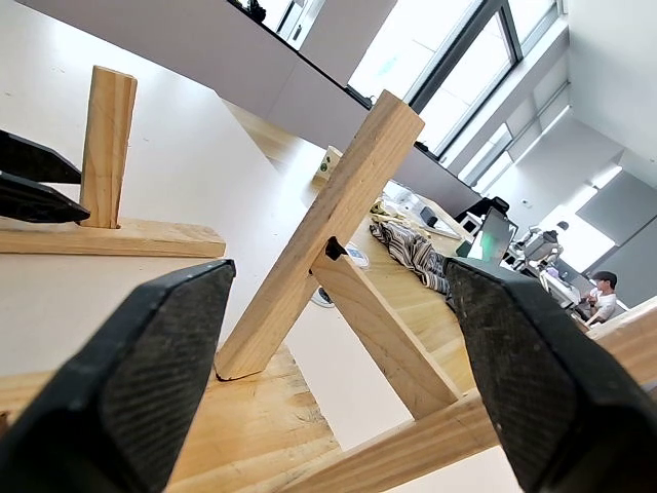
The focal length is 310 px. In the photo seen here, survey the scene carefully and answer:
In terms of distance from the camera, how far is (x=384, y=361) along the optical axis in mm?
165

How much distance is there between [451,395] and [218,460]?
0.134 meters

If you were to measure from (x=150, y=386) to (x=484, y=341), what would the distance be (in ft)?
0.248

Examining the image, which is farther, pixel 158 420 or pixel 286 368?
pixel 286 368

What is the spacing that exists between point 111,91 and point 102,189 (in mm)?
75

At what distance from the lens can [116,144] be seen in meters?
0.233

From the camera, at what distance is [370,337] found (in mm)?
174

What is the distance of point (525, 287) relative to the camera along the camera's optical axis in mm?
70

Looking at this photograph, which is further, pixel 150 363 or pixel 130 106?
pixel 130 106

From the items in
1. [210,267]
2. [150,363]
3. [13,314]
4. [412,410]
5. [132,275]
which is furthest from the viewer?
[132,275]

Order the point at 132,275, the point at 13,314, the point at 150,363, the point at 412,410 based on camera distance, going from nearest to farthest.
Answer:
the point at 150,363 → the point at 412,410 → the point at 13,314 → the point at 132,275

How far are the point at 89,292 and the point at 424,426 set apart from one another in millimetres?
252

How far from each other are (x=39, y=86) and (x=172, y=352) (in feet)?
1.811

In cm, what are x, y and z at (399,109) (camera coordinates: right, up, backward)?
(3.7, 8.5, -18.0)

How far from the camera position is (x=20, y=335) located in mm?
189

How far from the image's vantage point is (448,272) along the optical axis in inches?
3.97

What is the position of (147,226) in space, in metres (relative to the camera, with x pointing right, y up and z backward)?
(-0.182, 0.030, -0.302)

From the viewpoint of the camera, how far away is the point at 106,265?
10.36 inches

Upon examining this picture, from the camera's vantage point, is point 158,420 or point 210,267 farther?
point 210,267

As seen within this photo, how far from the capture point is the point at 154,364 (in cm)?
6.1

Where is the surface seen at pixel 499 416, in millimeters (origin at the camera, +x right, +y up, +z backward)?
(38, -37, -73)

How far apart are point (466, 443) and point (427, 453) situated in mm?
19

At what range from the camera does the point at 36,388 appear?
0.172 m
